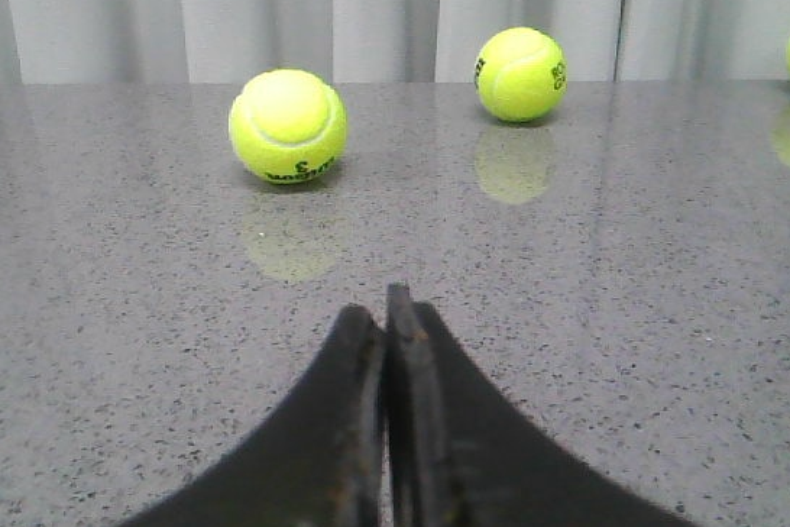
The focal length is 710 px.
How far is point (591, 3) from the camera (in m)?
0.628
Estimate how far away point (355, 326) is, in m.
0.110
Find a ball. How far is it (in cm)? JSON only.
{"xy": [287, 120], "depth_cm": 40.0}
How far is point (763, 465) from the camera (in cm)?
21.4
